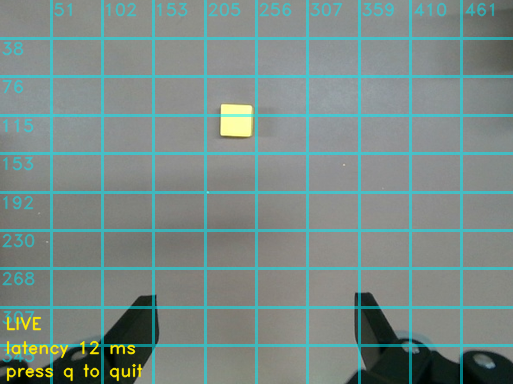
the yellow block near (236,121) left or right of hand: left
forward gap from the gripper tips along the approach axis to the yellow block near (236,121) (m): 0.378
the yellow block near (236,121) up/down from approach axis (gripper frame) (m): 0.107 up
